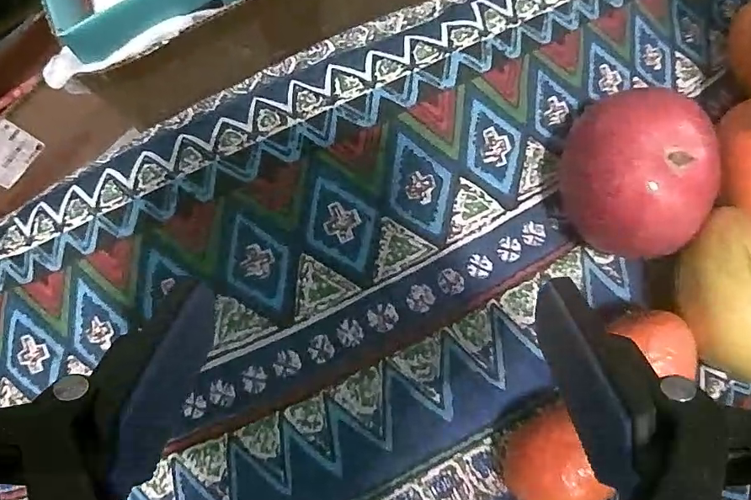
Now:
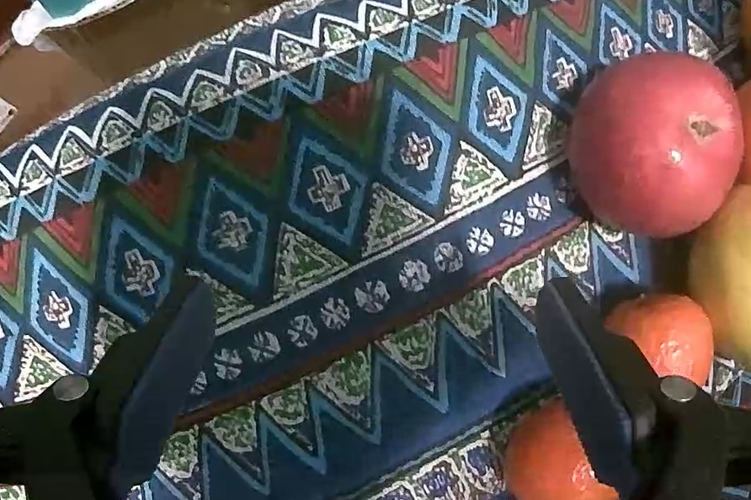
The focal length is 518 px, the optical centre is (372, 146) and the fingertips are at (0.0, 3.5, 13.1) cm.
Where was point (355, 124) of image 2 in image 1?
[365, 164]
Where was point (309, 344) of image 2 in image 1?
[327, 361]
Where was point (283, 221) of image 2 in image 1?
[302, 252]
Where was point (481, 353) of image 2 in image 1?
[482, 367]
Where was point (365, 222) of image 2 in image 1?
[376, 252]
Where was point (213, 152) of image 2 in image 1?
[239, 192]
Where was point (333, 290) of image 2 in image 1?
[348, 313]
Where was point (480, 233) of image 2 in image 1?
[480, 259]
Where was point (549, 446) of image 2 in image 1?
[547, 450]
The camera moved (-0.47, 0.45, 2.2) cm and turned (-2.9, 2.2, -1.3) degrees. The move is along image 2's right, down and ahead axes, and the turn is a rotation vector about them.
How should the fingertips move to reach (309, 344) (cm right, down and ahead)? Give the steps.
Match in image 1: (327, 361)
Lens distortion: too large to triangulate
Depth by eye ≈ 16.9 cm
Right of the camera ≈ -2.2 cm
Down from the camera ≈ 6.9 cm
From the fingertips = (right, down, depth) - fingertips = (-2.2, 6.9, 16.9) - (0.0, 3.5, 13.1) = (-2.2, 3.4, 3.8) cm
Between the fingers? no
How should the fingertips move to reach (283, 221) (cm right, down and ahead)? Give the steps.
Match in image 1: (302, 252)
Lens distortion: small
Corrected for the turn = (302, 252) rotated by (2.9, -2.2, 1.3) degrees = (280, 224)
Parallax in x = 280 - 283 = -3 px, too small to triangulate
Depth by eye ≈ 17.5 cm
Right of the camera = (x - centre x) * depth / focal length = (283 - 372) * 17.5 / 518 = -3.0 cm
Down from the camera = (y - centre y) * depth / focal length = (221 - 146) * 17.5 / 518 = 2.5 cm
From the fingertips = (right, down, depth) - fingertips = (-3.0, 2.5, 17.5) - (0.0, 3.5, 13.1) = (-3.0, -1.0, 4.4) cm
Between the fingers? no
